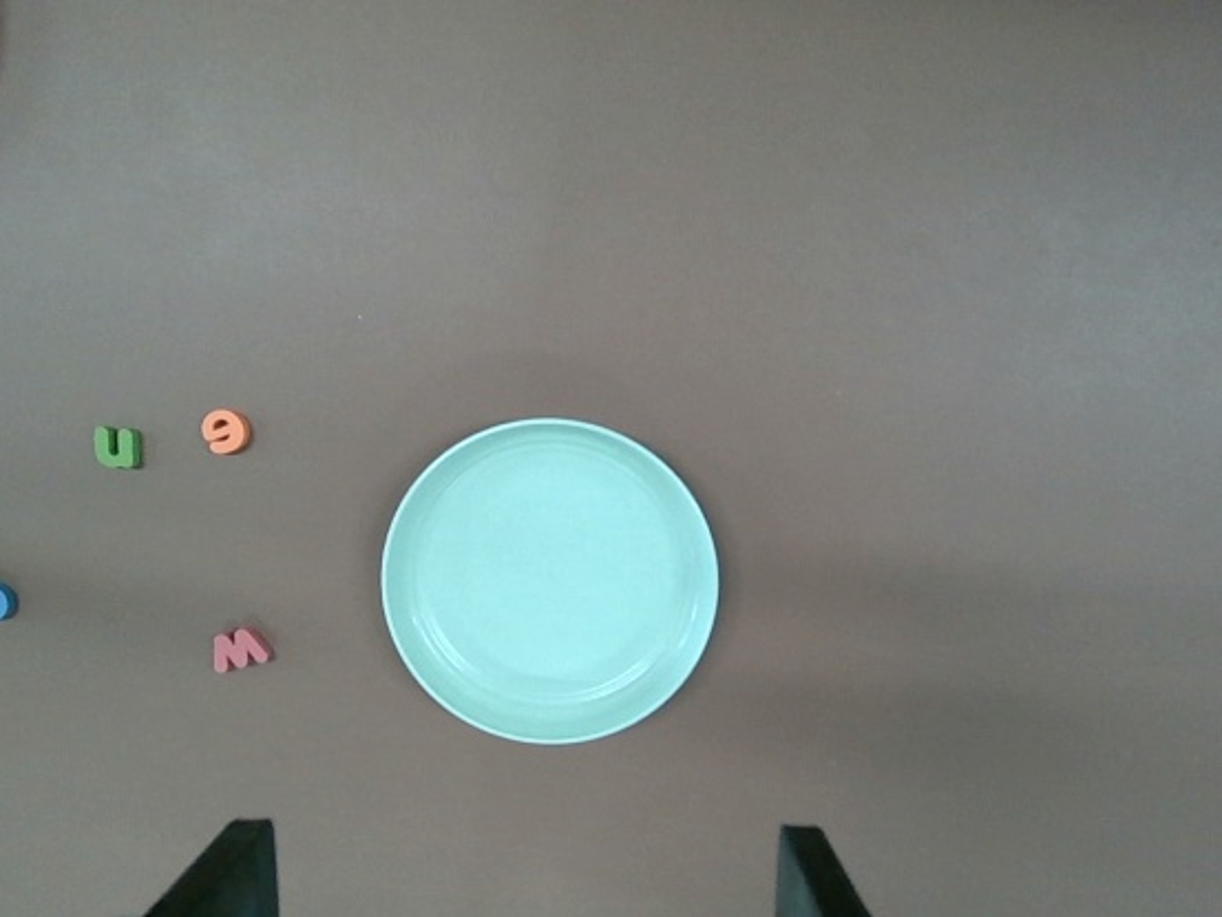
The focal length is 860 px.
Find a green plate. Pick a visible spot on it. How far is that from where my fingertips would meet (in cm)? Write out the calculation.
Where the fingertips would meet: pixel (534, 845), depth ≈ 16.4 cm
Green plate: pixel (549, 582), depth ≈ 52.4 cm
Ahead = object depth − fingertip depth = 52.4 − 16.4 = 36.0 cm
Right of the fingertips ≈ -1.5 cm
Down from the fingertips ≈ -3.0 cm
Total distance = √(ahead² + right² + down²) = √(36.0² + (-1.5)² + (-3.0)²) = 36.2 cm
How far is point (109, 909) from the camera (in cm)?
58.9
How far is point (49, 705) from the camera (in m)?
0.559
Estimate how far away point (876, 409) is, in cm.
50.2
